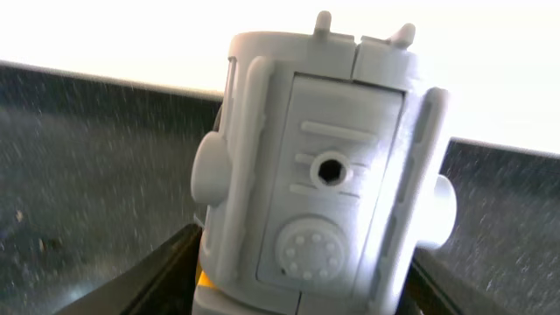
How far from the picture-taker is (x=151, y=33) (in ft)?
0.685

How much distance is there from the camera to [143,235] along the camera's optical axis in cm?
19.4

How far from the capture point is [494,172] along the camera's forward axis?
19.9cm

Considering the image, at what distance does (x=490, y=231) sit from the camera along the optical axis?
7.66 inches

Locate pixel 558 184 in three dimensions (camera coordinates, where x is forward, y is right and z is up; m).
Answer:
(0.199, 0.200, -0.018)

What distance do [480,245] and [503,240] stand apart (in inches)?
0.65

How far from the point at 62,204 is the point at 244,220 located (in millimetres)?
197

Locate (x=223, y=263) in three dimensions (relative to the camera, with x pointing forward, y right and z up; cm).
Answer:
(6.2, -1.1, -2.3)

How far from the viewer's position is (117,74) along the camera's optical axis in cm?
20.6

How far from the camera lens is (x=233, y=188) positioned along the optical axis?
0.061 meters

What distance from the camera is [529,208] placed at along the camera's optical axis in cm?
19.7

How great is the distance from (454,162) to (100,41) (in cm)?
27.2

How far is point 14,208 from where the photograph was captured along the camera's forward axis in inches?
7.71

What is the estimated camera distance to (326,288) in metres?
0.060

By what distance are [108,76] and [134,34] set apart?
3.7 centimetres

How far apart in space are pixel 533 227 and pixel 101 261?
0.299 m

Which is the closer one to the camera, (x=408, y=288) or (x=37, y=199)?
(x=408, y=288)

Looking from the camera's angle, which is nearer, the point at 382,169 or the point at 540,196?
the point at 382,169

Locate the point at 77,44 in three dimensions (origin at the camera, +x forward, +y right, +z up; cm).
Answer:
(20.8, -14.7, 8.5)

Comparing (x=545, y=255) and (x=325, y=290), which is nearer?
(x=325, y=290)

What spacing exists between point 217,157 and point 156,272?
2.9 cm
